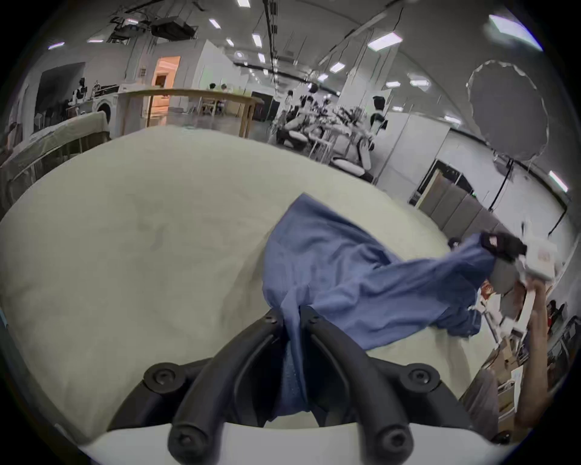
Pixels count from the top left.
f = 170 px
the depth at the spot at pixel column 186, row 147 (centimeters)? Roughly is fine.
About 51 cm from the camera.
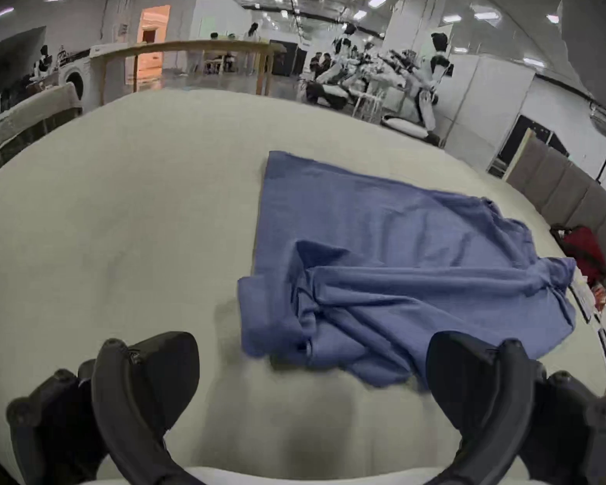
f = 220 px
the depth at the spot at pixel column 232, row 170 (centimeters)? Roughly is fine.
About 28 cm from the camera.
